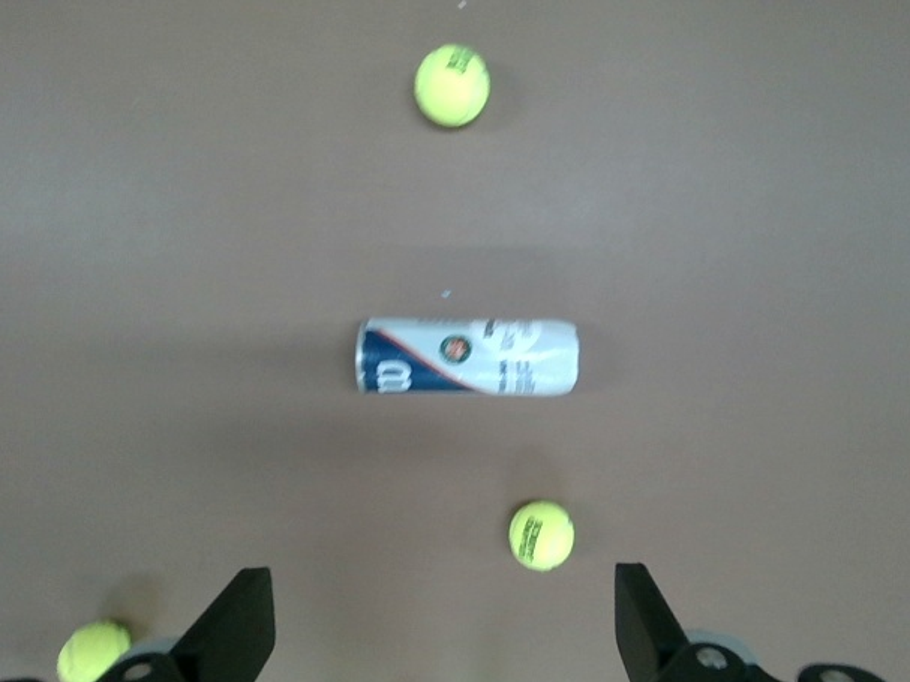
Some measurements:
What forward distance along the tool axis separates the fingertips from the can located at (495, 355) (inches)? The can located at (495, 355) is 15.3 in ahead.
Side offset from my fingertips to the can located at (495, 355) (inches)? Looks like 1.0 in to the right.
